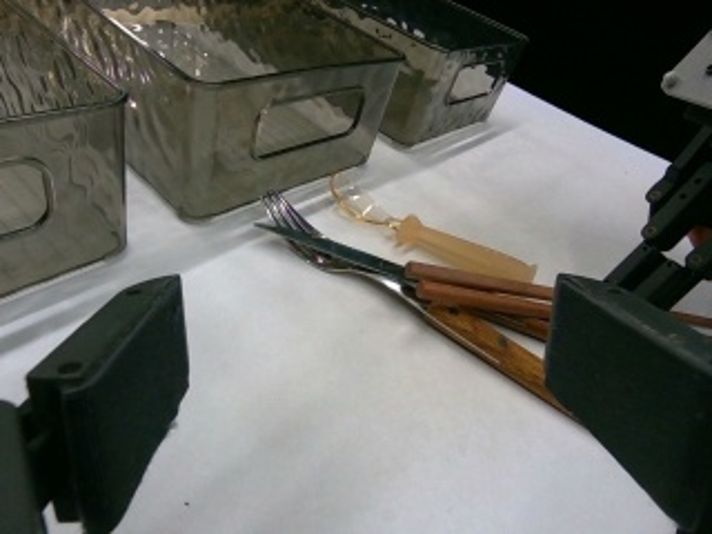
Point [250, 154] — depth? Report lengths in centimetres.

Roughly 24.4 centimetres

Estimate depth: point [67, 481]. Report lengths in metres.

Roughly 0.064 metres

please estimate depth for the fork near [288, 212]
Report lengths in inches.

Roughly 10.6 inches

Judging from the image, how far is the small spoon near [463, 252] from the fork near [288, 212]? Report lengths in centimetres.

Roughly 10.1 centimetres

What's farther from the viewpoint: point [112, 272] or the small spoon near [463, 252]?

The small spoon near [463, 252]

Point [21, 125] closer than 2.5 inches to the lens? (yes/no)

No

